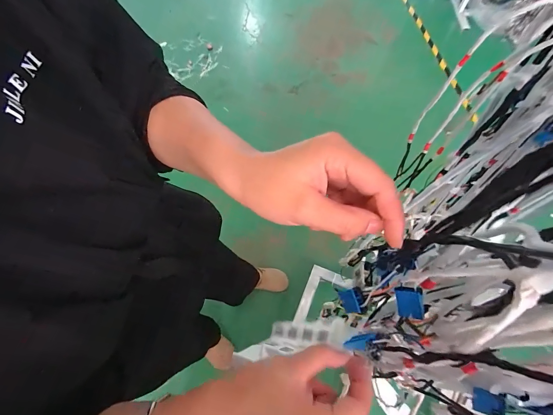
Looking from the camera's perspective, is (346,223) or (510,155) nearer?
(346,223)

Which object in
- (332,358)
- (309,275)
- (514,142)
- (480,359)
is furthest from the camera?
(309,275)

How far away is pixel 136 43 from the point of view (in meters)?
0.268

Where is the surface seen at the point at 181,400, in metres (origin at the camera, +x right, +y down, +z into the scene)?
(-0.085, 0.173, 0.258)

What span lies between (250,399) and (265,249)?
1.149 meters

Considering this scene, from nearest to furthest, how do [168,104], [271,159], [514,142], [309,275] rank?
[271,159]
[168,104]
[514,142]
[309,275]

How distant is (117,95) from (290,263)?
1.180 m

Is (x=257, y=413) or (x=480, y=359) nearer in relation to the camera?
(x=480, y=359)

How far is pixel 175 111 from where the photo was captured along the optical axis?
29.2cm

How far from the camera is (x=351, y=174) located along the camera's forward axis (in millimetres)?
194

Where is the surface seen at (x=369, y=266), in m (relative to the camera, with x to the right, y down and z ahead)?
(0.093, 0.059, 0.287)

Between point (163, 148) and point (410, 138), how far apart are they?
0.447 meters

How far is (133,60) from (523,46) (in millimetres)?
440

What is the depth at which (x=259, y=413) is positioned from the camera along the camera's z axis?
236mm

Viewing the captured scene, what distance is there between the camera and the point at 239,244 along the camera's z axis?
54.42 inches

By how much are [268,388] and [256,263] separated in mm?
1148

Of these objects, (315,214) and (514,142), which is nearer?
(315,214)

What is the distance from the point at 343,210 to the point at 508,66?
0.354m

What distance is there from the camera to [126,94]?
25.9cm

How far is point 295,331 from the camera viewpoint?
1.130 feet

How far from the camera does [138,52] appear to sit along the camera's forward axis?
0.269m

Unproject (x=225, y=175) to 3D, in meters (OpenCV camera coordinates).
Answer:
(-0.042, -0.026, 0.237)

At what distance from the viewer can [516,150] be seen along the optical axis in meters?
0.448
